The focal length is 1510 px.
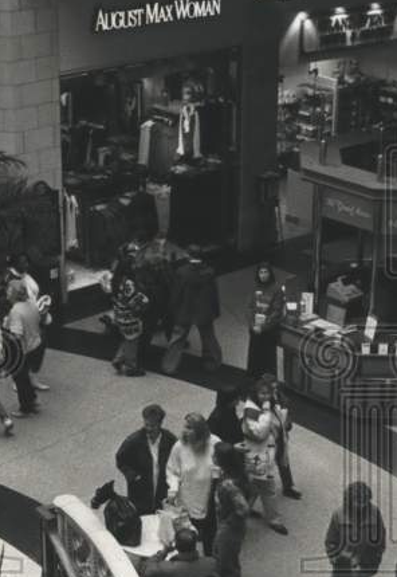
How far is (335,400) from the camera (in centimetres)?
1628

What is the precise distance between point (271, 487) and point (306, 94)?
11669mm

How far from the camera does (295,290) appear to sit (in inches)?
784

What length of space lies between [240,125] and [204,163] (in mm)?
740

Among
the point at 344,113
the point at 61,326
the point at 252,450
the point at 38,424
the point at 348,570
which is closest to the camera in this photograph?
the point at 348,570

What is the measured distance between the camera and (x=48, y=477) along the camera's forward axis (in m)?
14.5

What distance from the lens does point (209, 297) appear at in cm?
1671

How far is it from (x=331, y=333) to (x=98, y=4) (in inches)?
237

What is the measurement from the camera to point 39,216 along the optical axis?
18.0 metres

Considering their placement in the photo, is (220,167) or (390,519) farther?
(220,167)

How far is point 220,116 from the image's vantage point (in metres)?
21.9

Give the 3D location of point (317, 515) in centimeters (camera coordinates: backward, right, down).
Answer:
(-1382, 109, 209)

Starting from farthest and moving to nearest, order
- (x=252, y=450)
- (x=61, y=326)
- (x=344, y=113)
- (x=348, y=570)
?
1. (x=344, y=113)
2. (x=61, y=326)
3. (x=252, y=450)
4. (x=348, y=570)

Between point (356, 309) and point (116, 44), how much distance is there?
5251mm

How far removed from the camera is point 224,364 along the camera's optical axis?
57.3 ft

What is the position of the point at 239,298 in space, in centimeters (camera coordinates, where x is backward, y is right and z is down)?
(-1985, 54, 13)

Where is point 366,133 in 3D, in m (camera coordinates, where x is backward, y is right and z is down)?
(-19.84, 2.21, -2.03)

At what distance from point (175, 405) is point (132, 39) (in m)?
6.21

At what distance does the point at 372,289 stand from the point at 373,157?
2397mm

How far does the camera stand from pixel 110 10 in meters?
19.9

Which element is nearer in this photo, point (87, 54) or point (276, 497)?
point (276, 497)

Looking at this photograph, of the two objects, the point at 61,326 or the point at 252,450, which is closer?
the point at 252,450

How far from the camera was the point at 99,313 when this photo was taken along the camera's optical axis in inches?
760
